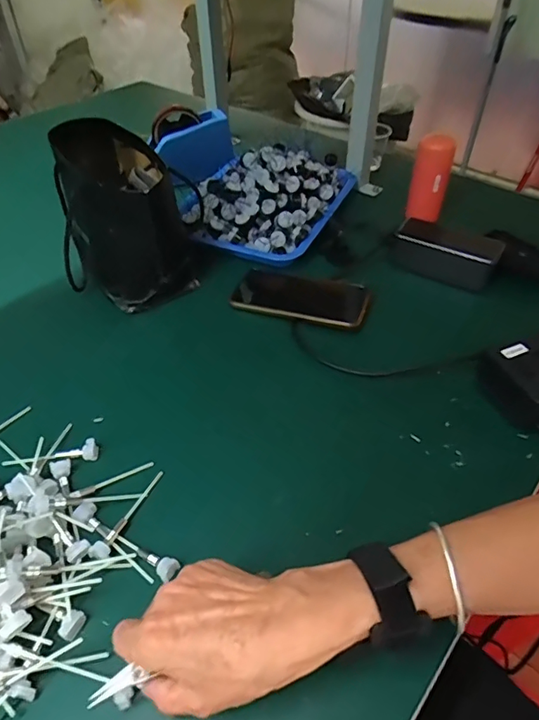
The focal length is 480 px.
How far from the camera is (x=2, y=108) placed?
92.59 inches

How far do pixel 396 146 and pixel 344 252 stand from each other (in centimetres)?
166.8

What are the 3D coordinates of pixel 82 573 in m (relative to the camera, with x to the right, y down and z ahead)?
(-0.140, 0.160, 0.357)

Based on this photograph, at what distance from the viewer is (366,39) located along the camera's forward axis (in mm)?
660

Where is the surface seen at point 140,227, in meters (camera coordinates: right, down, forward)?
(-0.138, -0.141, 0.507)

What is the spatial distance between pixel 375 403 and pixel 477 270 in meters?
0.25

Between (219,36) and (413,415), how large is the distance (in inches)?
30.11

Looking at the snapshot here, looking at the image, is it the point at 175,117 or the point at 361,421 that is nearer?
the point at 361,421

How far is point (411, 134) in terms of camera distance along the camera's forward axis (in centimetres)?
199.4

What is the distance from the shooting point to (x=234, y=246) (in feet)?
2.15

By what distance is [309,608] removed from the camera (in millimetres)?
269

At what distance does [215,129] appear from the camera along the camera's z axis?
82.7 centimetres

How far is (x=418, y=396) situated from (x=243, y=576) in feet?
0.89

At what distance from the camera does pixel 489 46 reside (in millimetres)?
1747

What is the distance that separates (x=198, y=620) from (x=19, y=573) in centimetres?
14.4

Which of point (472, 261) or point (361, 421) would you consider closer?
point (361, 421)

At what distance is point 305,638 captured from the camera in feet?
0.85

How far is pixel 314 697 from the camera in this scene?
0.31 m

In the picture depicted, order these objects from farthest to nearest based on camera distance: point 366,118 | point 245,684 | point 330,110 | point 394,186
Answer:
1. point 330,110
2. point 394,186
3. point 366,118
4. point 245,684

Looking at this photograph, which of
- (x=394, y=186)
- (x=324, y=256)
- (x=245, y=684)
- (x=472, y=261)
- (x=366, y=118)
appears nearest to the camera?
(x=245, y=684)

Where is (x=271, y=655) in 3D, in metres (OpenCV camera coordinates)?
(0.001, 0.161, 0.259)

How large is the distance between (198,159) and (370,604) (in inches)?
32.98

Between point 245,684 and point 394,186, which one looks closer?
point 245,684
